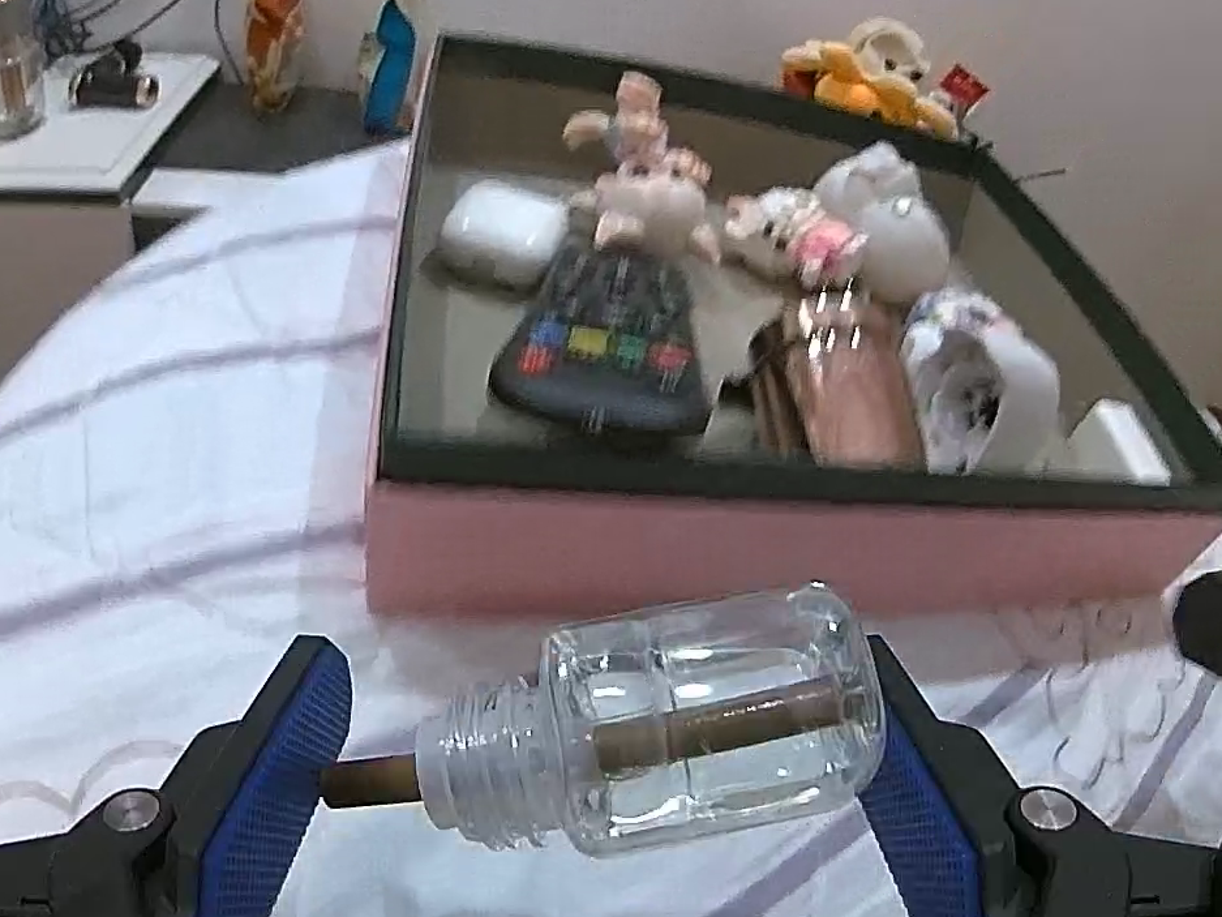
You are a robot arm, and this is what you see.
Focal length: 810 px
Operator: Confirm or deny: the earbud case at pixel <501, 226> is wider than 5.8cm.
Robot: No
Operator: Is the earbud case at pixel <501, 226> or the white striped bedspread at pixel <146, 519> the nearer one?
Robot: The white striped bedspread
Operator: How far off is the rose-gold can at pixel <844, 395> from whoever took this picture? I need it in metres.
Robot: 0.205m
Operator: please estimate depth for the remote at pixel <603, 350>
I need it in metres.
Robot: 0.173m
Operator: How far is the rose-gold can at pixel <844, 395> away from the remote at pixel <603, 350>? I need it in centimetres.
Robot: 7.3cm
